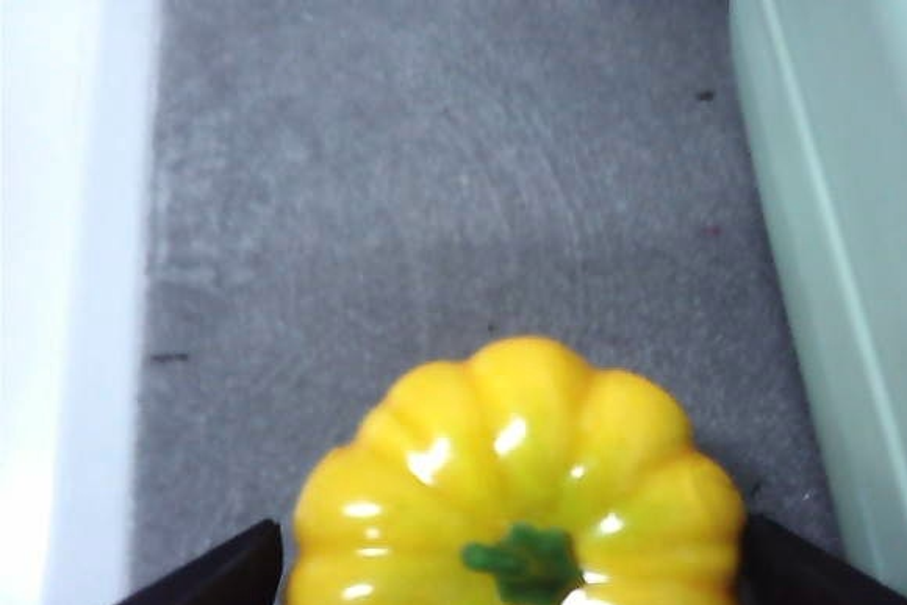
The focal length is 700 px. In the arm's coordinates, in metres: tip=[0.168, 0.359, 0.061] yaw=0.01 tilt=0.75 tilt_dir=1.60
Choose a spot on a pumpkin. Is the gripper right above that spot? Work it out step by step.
Pumpkin: at (516, 547)
Where the gripper would land: (518, 542)
Error right in the image ≈ 0.000 m
Error up in the image ≈ -0.004 m
Image right, in the arm's axes = (cos(yaw), sin(yaw)) = (cos(0.01), sin(0.01)) = (1.000, 0.010)
Image up, in the arm's axes = (-sin(yaw), cos(yaw)) = (-0.010, 1.000)
Move = error right · image right + error up · image up = 0.000 · (1.000, 0.010) + (-0.004) · (-0.010, 1.000) = (0.000, -0.004) m
Target = tip + move = (0.168, 0.359) + (0.000, -0.004) = (0.168, 0.355) m
Length of the move = √(0.000² + (-0.004)²) = 0.004 m
Lined up (within 0.02 m)? 0.004 < 0.02, so yes
